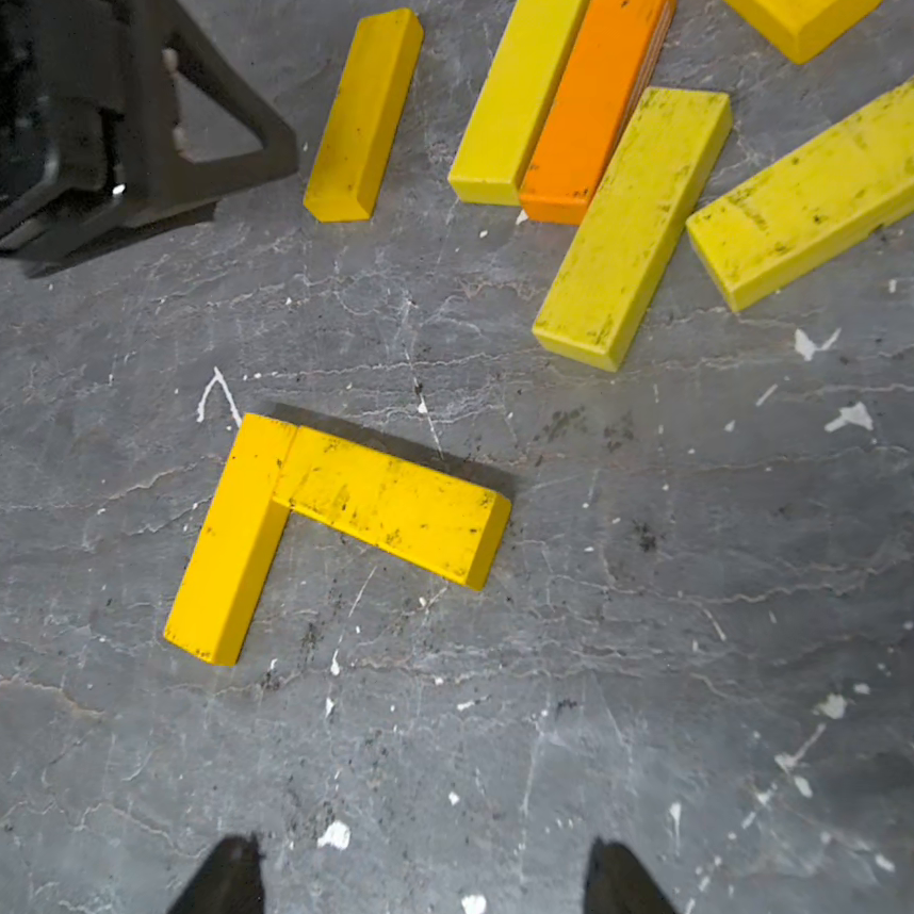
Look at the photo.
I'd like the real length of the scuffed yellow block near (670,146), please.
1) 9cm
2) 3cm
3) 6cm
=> 1
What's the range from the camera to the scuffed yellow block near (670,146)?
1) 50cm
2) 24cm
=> 2
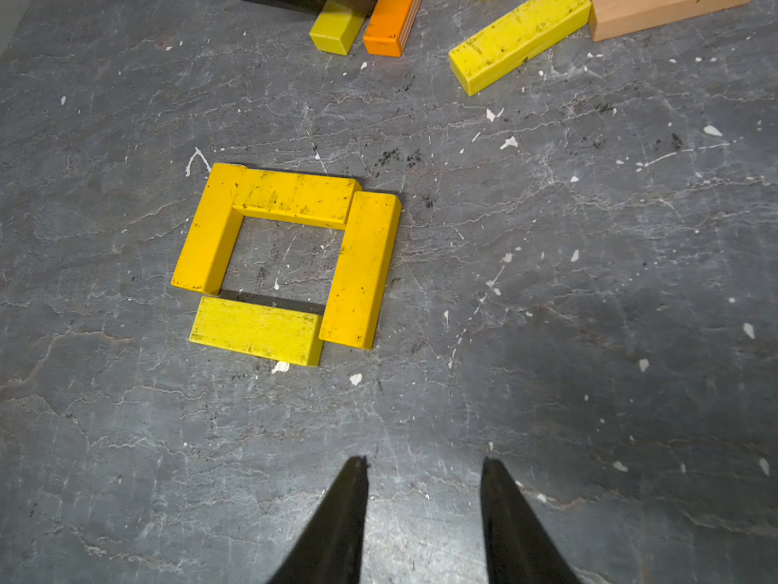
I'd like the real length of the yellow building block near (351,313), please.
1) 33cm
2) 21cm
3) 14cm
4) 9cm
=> 4
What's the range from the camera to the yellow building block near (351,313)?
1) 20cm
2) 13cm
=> 1
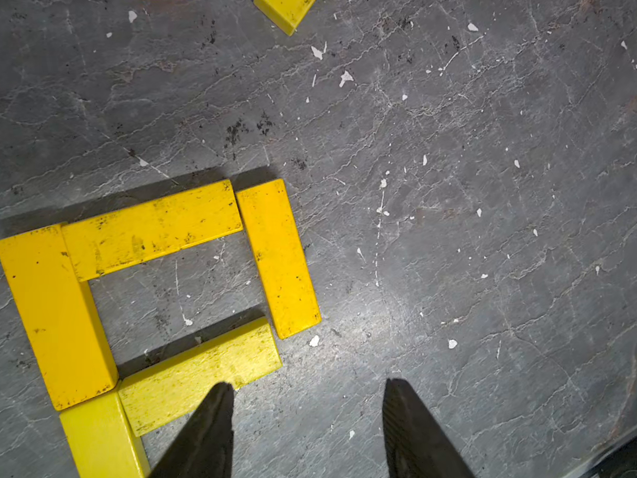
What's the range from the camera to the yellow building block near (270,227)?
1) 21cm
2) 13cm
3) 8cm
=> 1
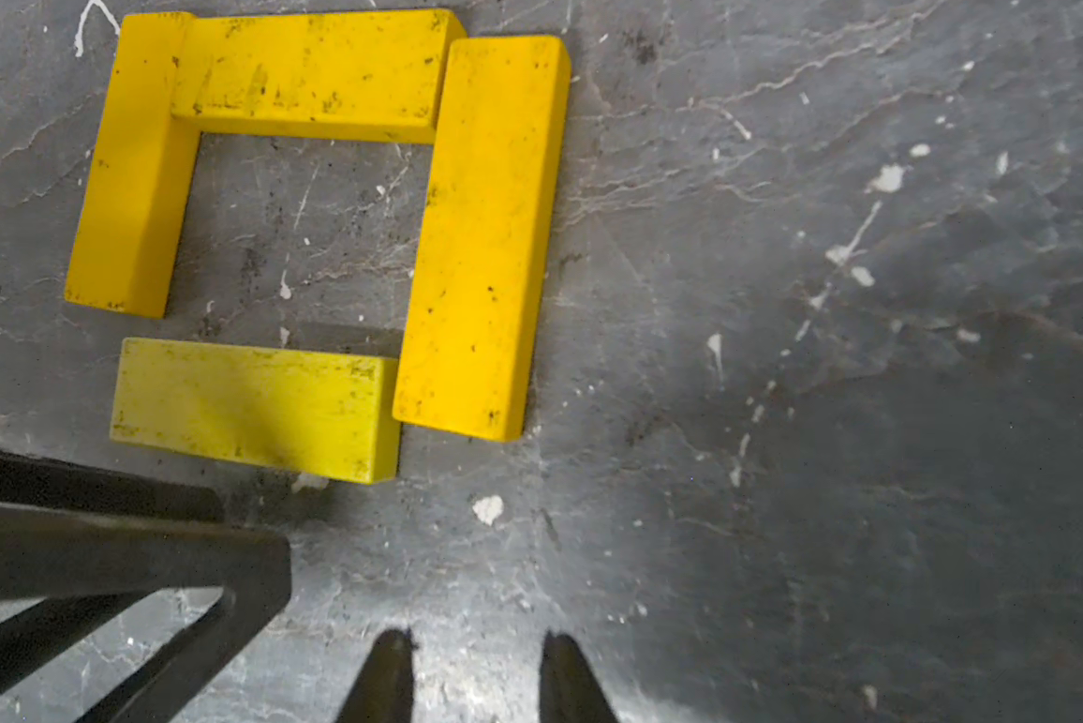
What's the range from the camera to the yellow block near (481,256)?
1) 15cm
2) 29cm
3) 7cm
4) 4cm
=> 1
